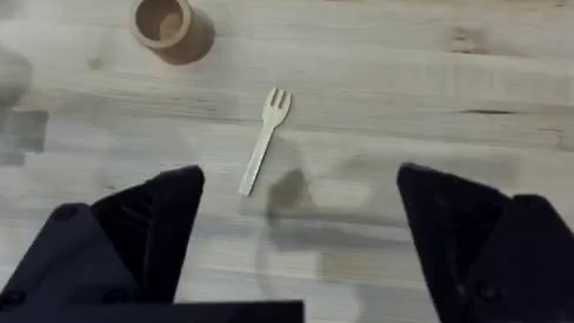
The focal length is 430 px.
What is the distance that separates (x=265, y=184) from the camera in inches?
17.03

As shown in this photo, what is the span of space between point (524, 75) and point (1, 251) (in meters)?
0.556

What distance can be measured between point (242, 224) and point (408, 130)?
0.624 feet

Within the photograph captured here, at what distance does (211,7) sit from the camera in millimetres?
443

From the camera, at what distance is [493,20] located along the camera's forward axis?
1.390 feet

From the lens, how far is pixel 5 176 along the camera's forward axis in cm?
45.1

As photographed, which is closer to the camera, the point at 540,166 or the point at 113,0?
the point at 540,166

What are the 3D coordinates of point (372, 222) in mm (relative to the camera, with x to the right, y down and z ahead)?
(84, 60, 424)

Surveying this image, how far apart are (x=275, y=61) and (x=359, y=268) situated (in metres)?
0.223

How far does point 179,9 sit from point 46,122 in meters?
0.186

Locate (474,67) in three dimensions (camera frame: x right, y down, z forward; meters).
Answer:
(0.188, -0.095, 0.423)

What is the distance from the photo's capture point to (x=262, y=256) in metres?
0.430

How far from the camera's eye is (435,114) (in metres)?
0.424

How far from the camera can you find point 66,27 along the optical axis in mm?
453

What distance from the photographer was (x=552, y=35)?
16.51 inches

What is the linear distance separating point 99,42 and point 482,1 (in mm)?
398

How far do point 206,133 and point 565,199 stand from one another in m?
0.359

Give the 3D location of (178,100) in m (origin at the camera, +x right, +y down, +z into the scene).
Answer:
(-0.112, -0.063, 0.442)

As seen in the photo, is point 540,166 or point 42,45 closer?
point 540,166

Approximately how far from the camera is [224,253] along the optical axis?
433mm

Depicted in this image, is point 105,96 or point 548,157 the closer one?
point 548,157
